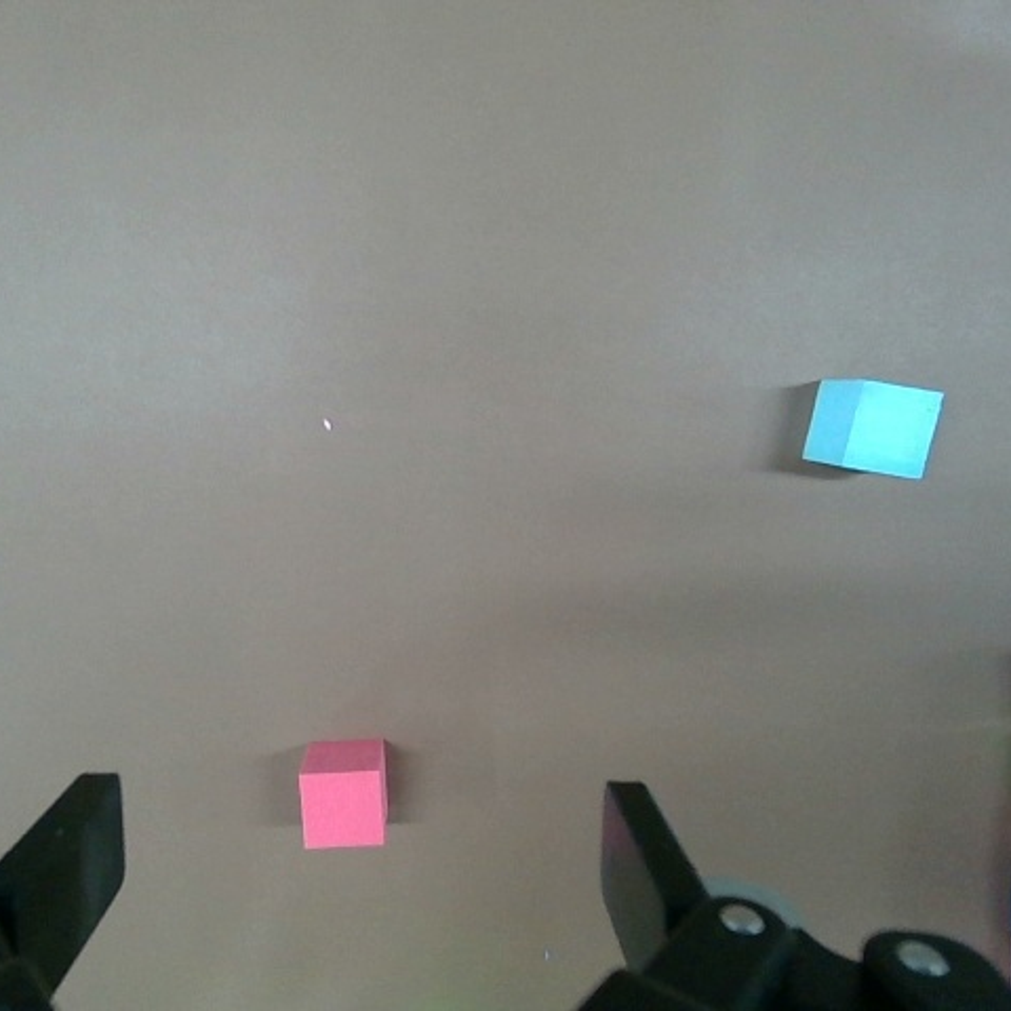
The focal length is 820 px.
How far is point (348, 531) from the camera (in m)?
0.63
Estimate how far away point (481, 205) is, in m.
0.60
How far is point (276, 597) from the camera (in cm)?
64.0
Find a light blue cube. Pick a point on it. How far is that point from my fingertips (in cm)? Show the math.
Where the fingertips would meet: at (363, 823), depth ≈ 16.4 cm
Light blue cube: at (875, 426), depth ≈ 56.1 cm
Forward = object depth − fingertip depth = 56.1 − 16.4 = 39.7 cm
Right of the fingertips ≈ 32.8 cm
Down from the fingertips ≈ -12.3 cm
Distance = √(forward² + right² + down²) = √(39.7² + 32.8² + (-12.3)²) = 52.9 cm
